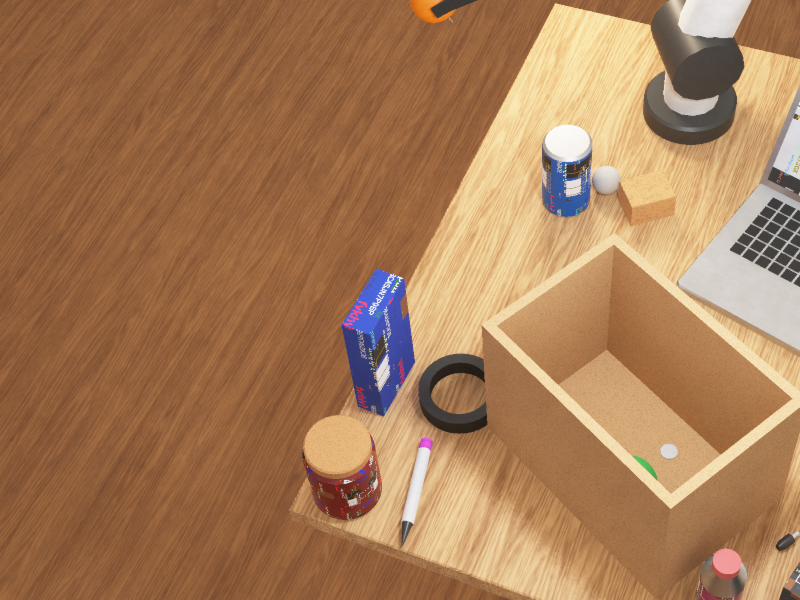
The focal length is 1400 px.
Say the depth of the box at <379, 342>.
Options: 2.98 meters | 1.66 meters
1.66 meters
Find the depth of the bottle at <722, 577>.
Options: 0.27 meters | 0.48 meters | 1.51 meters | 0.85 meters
1.51 meters
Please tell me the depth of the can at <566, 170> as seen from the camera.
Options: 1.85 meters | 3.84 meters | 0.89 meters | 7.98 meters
1.85 meters
